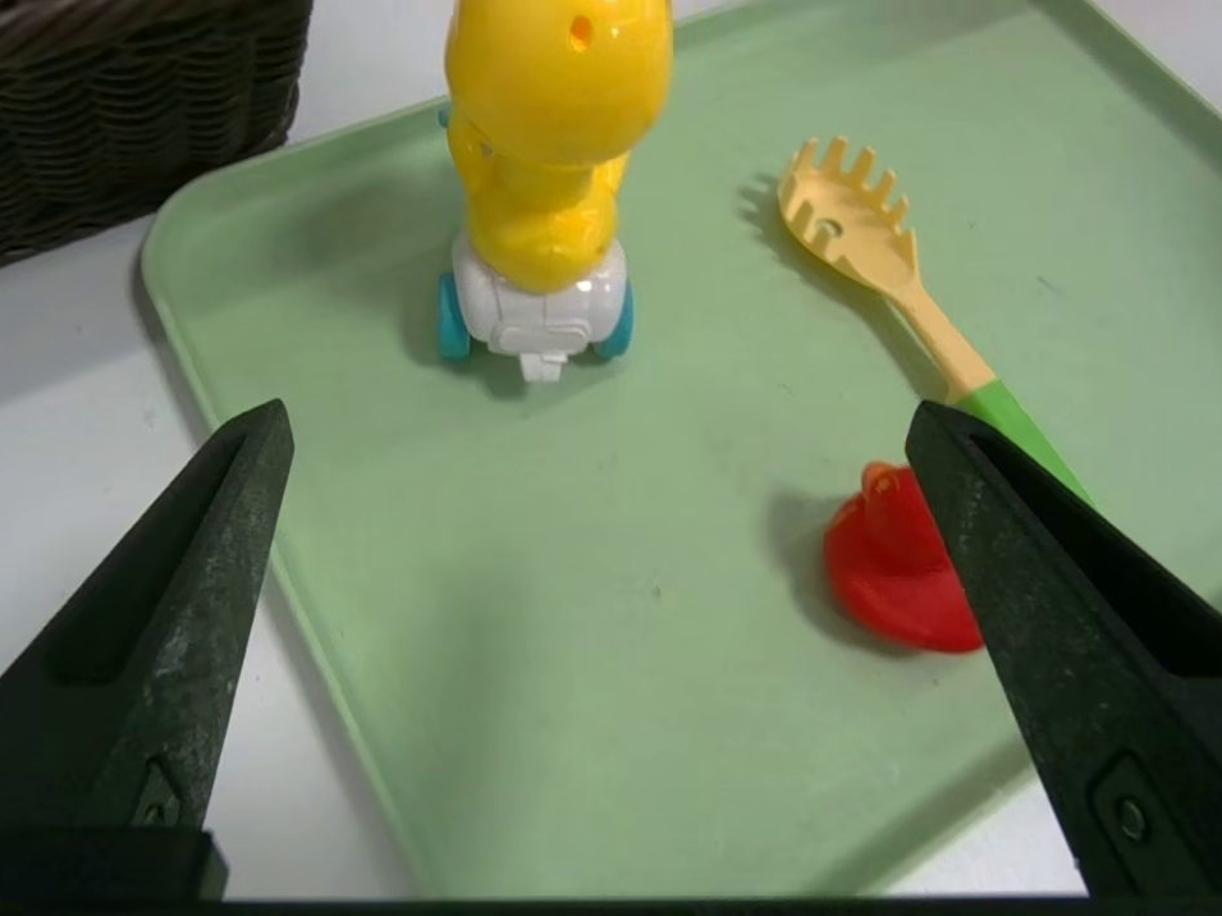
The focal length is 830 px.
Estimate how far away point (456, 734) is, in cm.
21.0
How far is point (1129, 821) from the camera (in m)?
0.076
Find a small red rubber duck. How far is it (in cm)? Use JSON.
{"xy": [901, 569], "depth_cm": 21.1}
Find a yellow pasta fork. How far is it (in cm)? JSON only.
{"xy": [895, 278], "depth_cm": 26.9}
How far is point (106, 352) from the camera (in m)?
0.250
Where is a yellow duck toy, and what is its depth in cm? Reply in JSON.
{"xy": [547, 174], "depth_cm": 20.5}
